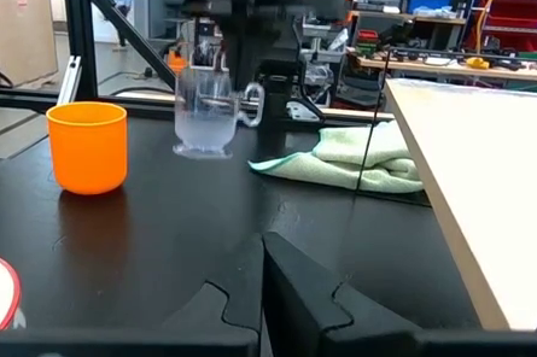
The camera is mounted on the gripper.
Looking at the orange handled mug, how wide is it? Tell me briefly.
About 3.1 inches.
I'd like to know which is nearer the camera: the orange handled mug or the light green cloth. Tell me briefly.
The orange handled mug sits closer.
